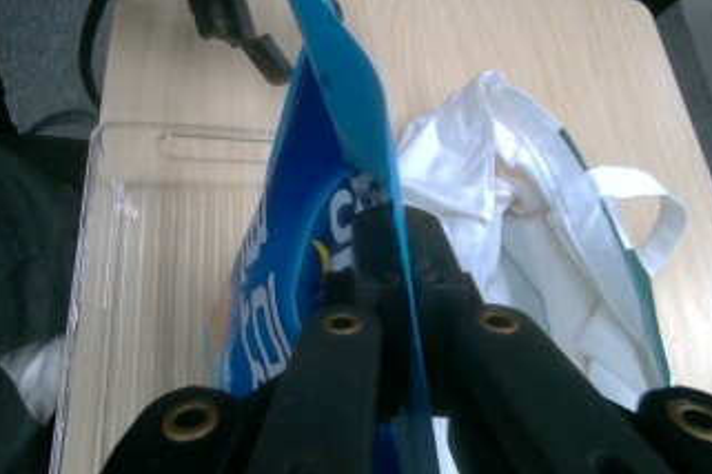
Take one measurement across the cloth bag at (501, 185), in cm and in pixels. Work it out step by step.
Actual size ≈ 21.6 cm
Edge pixels: (419, 120), (654, 306)
Size in pixels = sqrt((654 - 419)^2 + (306 - 120)^2) = 300 px
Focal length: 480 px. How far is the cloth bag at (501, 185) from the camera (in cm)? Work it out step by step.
Depth = focal length * actual size / size in pixels = 480 * 21.6 / 300 = 34.6 cm
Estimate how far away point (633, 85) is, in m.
0.53
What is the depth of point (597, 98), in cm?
50.6
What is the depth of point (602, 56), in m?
0.53
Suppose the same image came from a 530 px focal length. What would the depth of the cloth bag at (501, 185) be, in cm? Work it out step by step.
Depth = focal length * actual size / size in pixels = 530 * 21.6 / 300 = 38.2 cm
